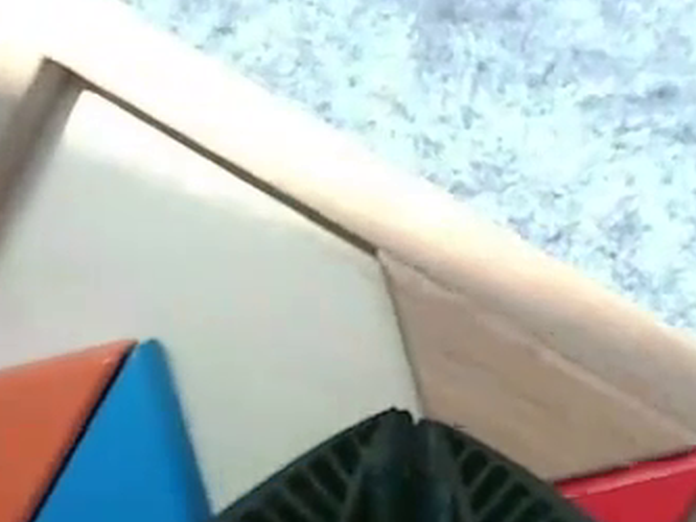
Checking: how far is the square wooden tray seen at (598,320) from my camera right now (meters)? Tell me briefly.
Depth: 0.123 m.
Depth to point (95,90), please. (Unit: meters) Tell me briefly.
0.132 m or so.
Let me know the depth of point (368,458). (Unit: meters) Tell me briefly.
About 0.113 m.
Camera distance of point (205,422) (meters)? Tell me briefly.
Looks like 0.133 m.
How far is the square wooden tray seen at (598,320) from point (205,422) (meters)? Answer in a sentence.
They're about 0.055 m apart.
